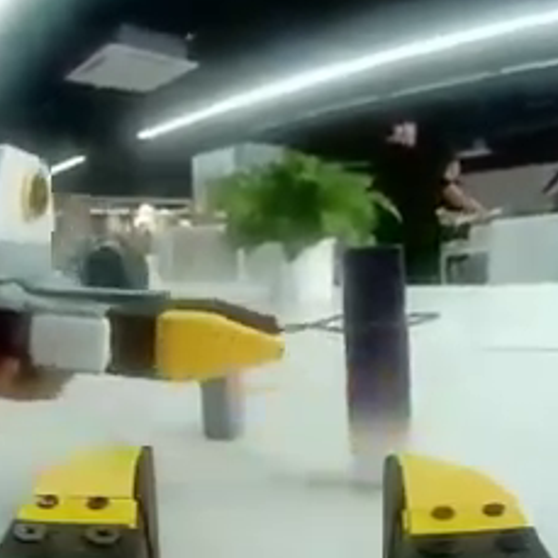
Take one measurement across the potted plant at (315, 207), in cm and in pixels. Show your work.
Real span: about 29.8 cm
Edge pixels: (245, 262), (360, 173)
Span in the image = sqrt((360 - 245)^2 + (262 - 173)^2) = 145 px
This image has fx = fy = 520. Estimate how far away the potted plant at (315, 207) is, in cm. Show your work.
Depth = focal length * real span / span in the image = 520 * 29.8 / 145 = 106.9 cm
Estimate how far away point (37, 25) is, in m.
3.33
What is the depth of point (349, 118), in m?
5.18
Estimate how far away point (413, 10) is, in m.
3.67
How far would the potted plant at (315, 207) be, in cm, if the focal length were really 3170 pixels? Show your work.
Depth = focal length * real span / span in the image = 3170 * 29.8 / 145 = 651.5 cm
